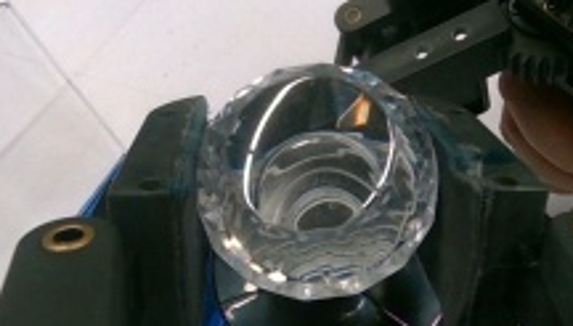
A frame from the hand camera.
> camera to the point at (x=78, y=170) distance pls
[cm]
About 28.3 cm
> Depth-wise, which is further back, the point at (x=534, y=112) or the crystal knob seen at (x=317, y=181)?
The point at (x=534, y=112)
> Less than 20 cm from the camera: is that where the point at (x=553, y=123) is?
Yes
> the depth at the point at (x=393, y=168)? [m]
About 0.094 m
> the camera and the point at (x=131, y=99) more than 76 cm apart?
No
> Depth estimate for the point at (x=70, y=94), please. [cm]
About 24.4 cm
